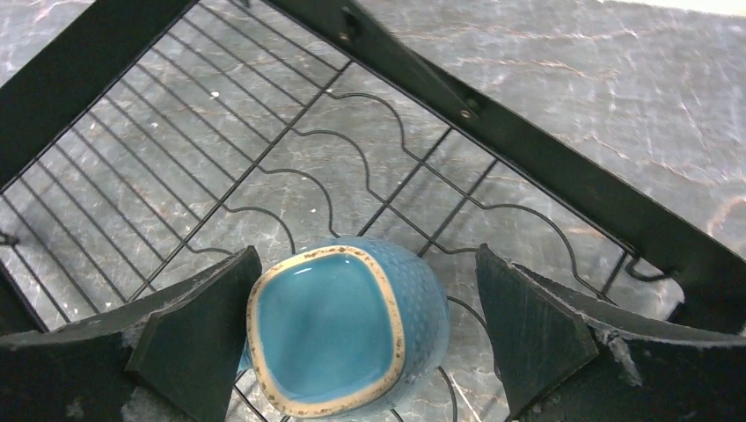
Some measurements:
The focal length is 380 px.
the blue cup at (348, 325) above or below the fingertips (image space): Below.
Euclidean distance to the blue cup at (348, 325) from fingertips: 4 cm.
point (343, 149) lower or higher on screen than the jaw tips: Higher.
